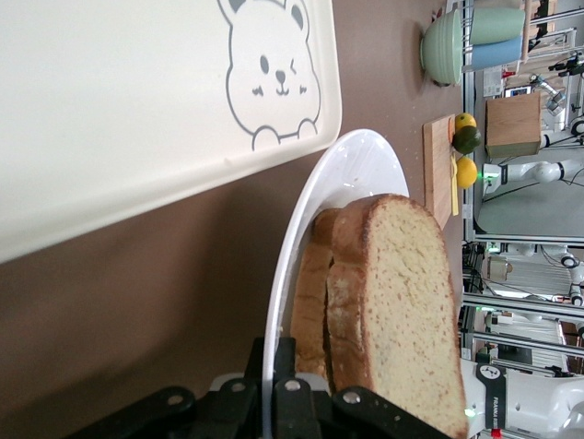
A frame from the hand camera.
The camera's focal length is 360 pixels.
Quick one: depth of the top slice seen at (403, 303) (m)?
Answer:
0.181 m.
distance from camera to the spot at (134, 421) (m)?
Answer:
0.098 m.
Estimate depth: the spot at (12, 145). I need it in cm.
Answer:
11.0 cm.
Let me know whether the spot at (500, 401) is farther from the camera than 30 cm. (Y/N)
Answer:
Y.
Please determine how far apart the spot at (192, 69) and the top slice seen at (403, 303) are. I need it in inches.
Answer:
6.1 in.
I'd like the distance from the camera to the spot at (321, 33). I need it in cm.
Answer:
28.3 cm.
